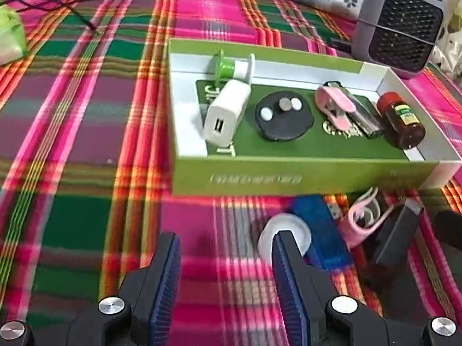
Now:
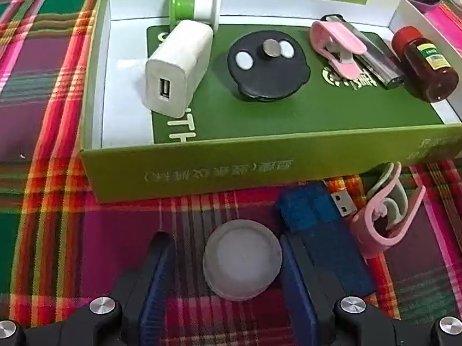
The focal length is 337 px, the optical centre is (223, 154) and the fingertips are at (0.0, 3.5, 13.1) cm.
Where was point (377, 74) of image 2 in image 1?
[363, 127]
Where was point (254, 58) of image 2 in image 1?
[273, 112]
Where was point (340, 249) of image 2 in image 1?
[331, 239]
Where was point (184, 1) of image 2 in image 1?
[227, 65]
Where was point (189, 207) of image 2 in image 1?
[232, 203]
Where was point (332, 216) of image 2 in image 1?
[326, 218]
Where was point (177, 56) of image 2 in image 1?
[230, 104]
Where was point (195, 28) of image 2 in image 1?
[240, 86]
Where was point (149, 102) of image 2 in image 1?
[205, 134]
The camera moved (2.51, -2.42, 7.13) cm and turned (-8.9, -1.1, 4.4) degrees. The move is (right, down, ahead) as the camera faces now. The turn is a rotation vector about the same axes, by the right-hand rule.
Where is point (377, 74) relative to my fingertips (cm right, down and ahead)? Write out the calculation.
Same point in image 1: (363, 127)
Lens distortion: too large to triangulate
Depth ≈ 20.3 cm
Right of the camera ≈ 10.2 cm
Down from the camera ≈ -5.3 cm
Offset = (right, down, depth) − fingertips = (10.2, -5.3, 20.3) − (0.0, 3.5, 13.1) = (10.2, -8.8, 7.2) cm
Would the fingertips close on that exact spot? no
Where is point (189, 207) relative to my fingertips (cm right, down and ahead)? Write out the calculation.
Same point in image 1: (232, 203)
Lens distortion: small
Without the rotation = (232, 203) rotated by (8.9, 1.1, -4.4) degrees = (240, 149)
Parallax in y = 149 − 207 = -58 px
Pixels from centre = 149 − 154 = -5 px
Depth = (focal length × move down − pixels from centre × move ahead) / parallax = (337 × (-2.42) − (-5) × 7.13) / (-58) = (-815.54 − (-35.65)) / (-58) = -779.89 / (-58) = 13.4 cm
Right of the camera = (x − centre x) × depth / focal length = (189 − 223) × 13.4 / 337 = -1.4 cm
Down from the camera = (y − centre y) × depth / focal length = (207 − 154) × 13.4 / 337 = 2.1 cm
Offset = (right, down, depth) − fingertips = (-1.4, 2.1, 13.4) − (0.0, 3.5, 13.1) = (-1.4, -1.4, 0.3) cm
Would the fingertips close on that exact spot? maybe
